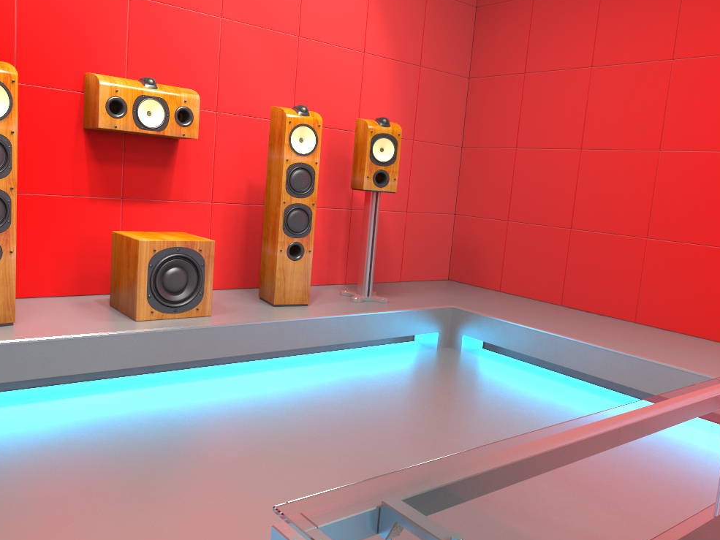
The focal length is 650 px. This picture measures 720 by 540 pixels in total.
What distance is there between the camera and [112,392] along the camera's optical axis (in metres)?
2.65

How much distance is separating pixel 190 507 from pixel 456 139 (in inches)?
141

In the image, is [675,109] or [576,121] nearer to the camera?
[675,109]

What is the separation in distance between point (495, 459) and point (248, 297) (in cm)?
309

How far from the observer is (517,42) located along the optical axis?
14.5ft

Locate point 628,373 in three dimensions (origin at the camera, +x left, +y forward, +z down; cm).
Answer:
(-124, 301, 48)

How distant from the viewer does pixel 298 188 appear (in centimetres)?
335

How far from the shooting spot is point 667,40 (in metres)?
3.64

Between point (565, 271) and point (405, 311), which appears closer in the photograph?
point (405, 311)

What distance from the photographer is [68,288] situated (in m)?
3.22

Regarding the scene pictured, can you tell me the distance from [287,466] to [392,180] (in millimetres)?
1998

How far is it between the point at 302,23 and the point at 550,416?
259cm

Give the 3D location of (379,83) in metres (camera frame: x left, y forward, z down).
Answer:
(-0.12, 4.24, -1.22)

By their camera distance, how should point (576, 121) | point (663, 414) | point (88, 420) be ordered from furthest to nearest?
point (576, 121) → point (88, 420) → point (663, 414)

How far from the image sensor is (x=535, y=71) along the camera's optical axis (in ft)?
14.2

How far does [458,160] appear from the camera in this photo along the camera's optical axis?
4826 millimetres

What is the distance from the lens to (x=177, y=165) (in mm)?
3472

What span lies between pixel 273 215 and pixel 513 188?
1.87 metres

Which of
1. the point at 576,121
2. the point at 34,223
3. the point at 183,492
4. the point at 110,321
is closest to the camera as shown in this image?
the point at 183,492

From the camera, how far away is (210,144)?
11.7 feet

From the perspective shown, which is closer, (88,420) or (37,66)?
(88,420)

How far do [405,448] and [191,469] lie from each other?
76cm

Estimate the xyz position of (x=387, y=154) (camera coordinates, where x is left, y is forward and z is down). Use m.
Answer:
(-0.16, 3.67, -0.65)
